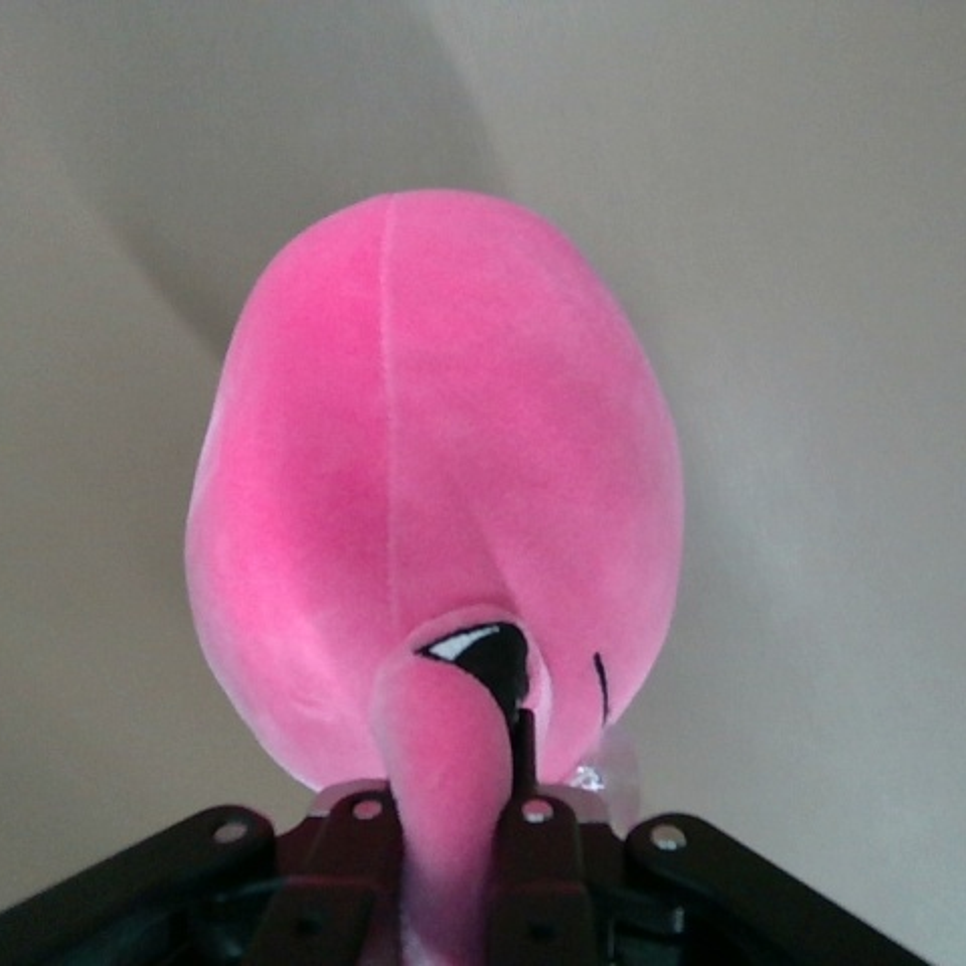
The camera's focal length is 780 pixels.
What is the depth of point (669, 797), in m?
0.51
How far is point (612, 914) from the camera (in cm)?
10.8
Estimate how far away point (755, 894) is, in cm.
9.9
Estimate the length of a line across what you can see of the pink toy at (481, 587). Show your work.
True span ≈ 12.6 cm
Edge pixels: (190, 512), (662, 634)
Span in pixels = √((662 − 190)² + (634 − 512)²) = 488 px
